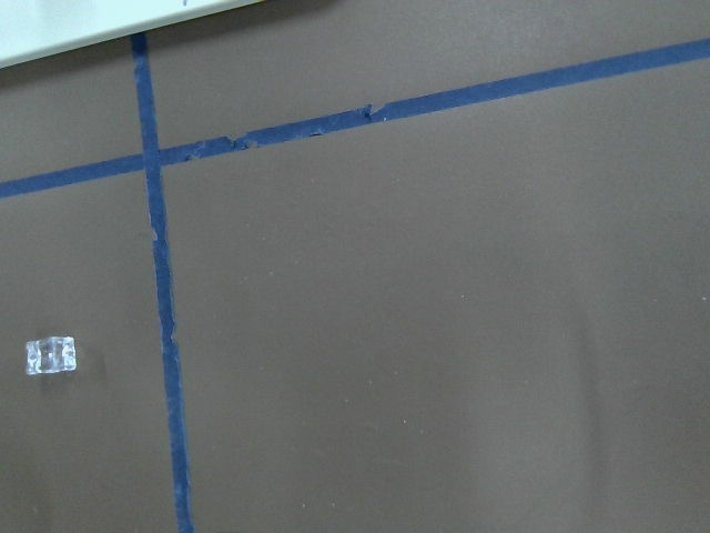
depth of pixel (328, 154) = 29 cm
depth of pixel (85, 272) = 30 cm
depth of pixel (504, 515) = 26 cm
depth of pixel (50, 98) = 32 cm
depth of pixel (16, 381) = 30 cm
